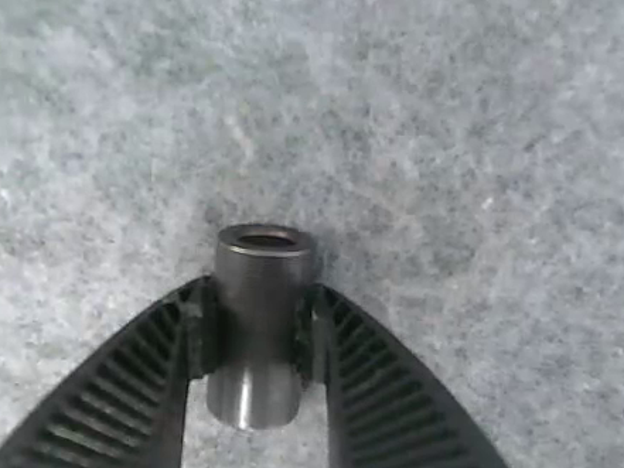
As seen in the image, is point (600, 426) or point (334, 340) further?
point (600, 426)

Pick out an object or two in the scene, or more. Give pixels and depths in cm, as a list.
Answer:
- black sleeve [256, 327]: 11.4 cm

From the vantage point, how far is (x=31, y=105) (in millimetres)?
117

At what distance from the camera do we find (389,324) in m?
0.127

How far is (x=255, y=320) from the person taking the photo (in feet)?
0.373

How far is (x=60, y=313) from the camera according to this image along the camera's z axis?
12.8cm

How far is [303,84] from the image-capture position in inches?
4.55

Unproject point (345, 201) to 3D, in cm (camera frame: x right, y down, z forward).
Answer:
(0.6, -0.6, 12.1)

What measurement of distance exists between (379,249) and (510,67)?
1.61 inches

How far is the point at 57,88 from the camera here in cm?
11.6

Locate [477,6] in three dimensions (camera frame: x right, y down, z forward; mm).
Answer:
(29, -40, 112)

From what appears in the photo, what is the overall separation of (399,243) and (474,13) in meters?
0.044

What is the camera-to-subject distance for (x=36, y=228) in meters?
0.123

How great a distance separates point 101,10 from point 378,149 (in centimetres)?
5.6

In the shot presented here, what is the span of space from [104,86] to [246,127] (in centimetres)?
2.7

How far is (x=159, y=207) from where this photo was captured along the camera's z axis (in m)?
0.122
